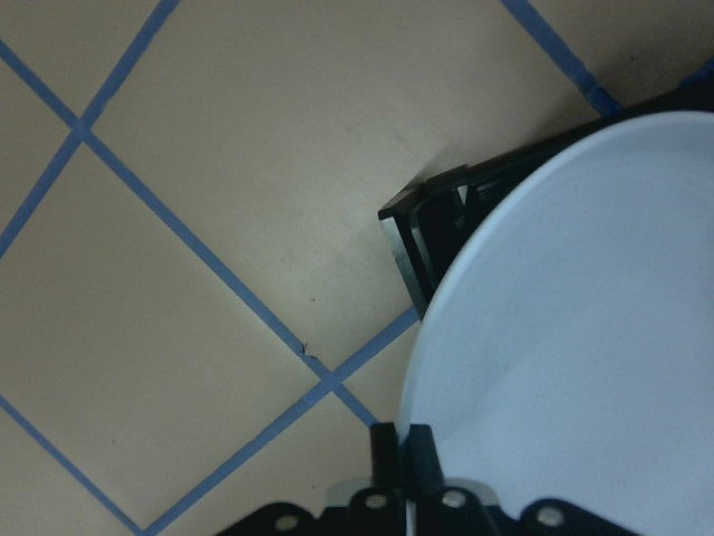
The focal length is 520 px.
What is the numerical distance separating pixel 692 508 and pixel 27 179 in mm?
453

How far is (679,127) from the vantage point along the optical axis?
16.8 cm

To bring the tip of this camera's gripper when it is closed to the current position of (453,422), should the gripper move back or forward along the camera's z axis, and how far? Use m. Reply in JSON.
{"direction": "forward", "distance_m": 0.030}

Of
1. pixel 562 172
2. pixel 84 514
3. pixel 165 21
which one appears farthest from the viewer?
pixel 84 514

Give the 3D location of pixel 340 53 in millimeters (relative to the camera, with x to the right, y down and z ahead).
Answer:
(-11, -129, 307)

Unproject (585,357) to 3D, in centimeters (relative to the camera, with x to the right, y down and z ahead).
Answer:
(8.7, 3.4, 20.1)

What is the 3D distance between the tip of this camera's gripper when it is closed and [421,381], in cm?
2.6

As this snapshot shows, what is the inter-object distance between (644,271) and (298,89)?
8.72 inches

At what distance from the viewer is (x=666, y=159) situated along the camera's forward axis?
7.21 inches

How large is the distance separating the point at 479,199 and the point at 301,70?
0.442 ft

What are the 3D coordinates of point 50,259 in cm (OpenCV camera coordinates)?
(-24.2, -0.8, 40.4)

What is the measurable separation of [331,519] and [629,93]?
0.273 m

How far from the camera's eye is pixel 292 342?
1.256 feet

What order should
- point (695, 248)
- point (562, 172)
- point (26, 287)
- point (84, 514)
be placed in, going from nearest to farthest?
point (562, 172) < point (695, 248) < point (26, 287) < point (84, 514)

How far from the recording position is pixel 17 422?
1.547 ft

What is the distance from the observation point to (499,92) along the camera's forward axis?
0.970ft

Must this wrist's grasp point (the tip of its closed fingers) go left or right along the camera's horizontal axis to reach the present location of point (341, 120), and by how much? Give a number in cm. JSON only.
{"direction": "left", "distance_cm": 2.4}

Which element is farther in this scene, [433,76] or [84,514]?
[84,514]

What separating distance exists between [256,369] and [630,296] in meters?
0.278

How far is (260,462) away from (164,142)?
0.858 feet

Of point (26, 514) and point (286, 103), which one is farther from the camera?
point (26, 514)

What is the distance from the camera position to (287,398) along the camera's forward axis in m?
0.398

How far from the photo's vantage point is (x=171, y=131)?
34.8 cm

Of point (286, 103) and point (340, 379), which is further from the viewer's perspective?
point (340, 379)

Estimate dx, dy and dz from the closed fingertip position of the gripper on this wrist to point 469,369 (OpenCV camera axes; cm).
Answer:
(2.8, -2.1, 3.0)

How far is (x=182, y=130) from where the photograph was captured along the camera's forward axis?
0.346 meters

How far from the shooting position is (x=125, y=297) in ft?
1.318
